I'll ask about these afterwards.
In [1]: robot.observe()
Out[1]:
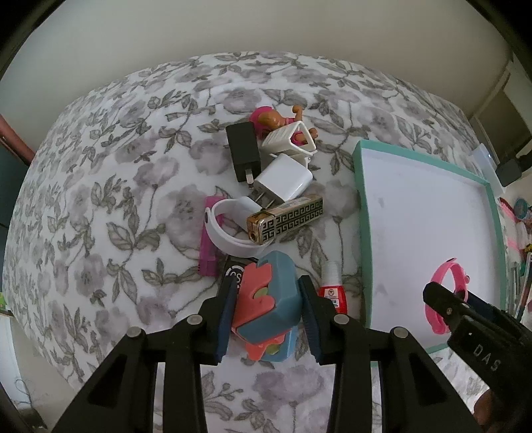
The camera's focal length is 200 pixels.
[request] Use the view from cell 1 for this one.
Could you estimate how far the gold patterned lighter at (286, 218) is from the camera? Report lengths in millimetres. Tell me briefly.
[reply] 164mm, roughly.
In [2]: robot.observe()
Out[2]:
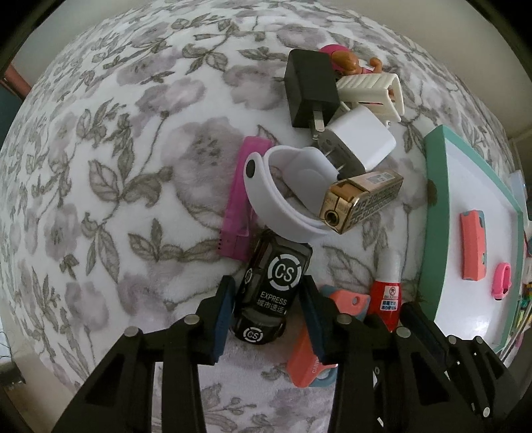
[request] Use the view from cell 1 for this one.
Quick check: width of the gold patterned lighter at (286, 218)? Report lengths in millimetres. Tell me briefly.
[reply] Looks like 23mm.
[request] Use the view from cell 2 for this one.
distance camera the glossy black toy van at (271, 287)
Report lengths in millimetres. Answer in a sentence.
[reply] That's 102mm.
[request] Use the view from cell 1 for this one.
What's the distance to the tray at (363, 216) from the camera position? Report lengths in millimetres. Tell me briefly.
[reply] Depth: 183mm.
